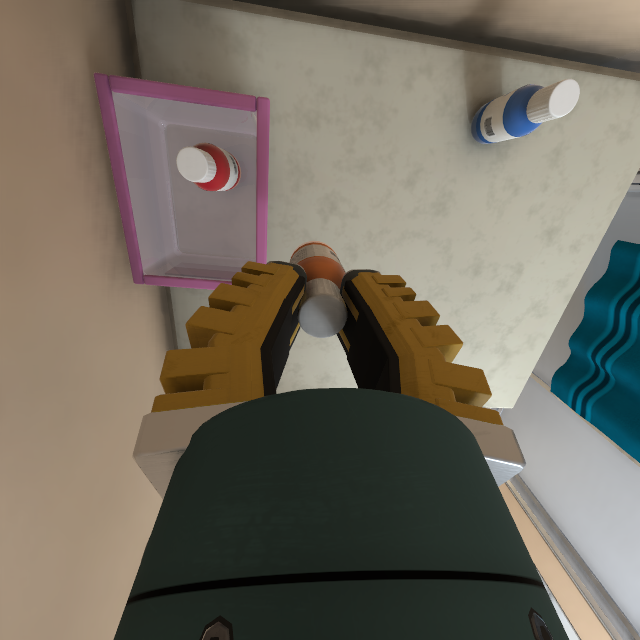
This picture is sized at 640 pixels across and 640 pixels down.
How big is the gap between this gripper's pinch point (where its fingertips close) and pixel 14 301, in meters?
0.167

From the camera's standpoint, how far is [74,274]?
187mm

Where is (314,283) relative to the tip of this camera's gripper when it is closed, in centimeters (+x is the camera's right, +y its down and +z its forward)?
(-0.3, -1.2, 0.1)

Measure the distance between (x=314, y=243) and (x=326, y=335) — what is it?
73 millimetres

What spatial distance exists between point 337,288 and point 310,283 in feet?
0.040

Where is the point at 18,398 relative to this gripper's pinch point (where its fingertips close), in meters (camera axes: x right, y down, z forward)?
(-0.168, 0.048, 0.035)

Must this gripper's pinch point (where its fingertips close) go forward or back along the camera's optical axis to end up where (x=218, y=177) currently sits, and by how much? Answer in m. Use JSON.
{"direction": "forward", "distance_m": 0.085}

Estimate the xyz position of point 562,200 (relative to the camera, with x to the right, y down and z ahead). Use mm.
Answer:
(252, -124, 287)

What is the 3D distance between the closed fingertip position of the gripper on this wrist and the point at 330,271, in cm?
2.2

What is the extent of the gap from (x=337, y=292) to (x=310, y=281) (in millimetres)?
14

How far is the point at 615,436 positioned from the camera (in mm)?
741

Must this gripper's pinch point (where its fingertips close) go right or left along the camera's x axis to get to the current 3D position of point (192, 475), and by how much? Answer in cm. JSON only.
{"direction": "left", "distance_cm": 2.1}

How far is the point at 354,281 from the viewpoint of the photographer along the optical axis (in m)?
0.111

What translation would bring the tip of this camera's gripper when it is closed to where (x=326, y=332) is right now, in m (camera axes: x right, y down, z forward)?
(0.002, 0.009, -0.004)

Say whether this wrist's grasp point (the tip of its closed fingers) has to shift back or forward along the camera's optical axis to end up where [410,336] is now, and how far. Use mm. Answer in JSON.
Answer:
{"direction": "back", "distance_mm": 32}

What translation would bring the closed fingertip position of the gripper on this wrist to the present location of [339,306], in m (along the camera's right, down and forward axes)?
(0.007, -0.001, -0.009)

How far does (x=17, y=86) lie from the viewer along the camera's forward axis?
0.142m

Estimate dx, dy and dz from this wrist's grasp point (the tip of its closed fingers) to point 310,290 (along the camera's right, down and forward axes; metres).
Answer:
(-0.004, -0.008, -0.006)

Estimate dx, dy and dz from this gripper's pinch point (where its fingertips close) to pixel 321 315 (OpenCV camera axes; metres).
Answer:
(0.000, 0.002, -0.008)

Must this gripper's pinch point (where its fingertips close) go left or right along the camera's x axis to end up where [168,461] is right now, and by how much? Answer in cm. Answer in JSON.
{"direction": "left", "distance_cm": 2.9}
